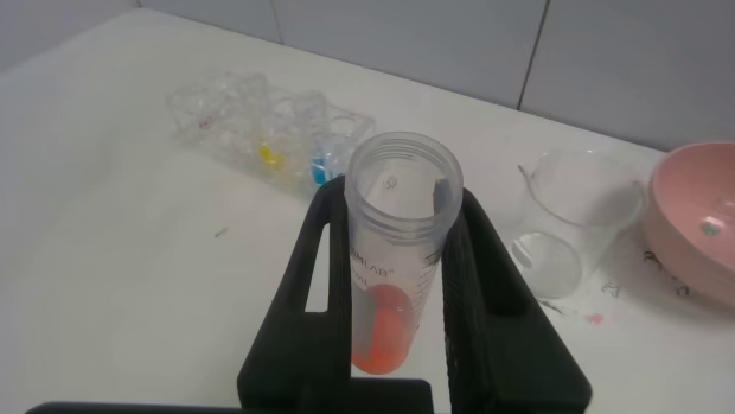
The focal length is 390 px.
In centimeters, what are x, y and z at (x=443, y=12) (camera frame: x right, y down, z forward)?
(9.3, -23.5, 46.7)

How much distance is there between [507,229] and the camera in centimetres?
38.1

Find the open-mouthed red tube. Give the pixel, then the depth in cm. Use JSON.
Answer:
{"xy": [396, 246], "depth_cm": 10.5}

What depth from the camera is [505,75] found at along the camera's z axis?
1.571ft

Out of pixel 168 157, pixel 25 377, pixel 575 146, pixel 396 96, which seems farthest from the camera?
pixel 396 96

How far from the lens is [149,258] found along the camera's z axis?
38.6cm

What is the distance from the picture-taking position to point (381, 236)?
0.104 metres

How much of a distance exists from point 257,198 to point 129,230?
0.464 ft

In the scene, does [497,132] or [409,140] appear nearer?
[409,140]

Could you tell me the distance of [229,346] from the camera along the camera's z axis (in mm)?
321

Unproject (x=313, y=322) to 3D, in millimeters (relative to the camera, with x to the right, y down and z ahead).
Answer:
(-11, 23, 78)

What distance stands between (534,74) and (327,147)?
264mm

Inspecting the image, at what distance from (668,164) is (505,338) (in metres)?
0.352

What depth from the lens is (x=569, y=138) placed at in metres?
0.460

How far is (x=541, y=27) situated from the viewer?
0.420 meters

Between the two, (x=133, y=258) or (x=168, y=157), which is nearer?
(x=133, y=258)

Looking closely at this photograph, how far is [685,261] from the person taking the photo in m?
0.290

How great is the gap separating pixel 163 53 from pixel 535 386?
2.577 feet

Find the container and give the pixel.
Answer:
(575, 222)
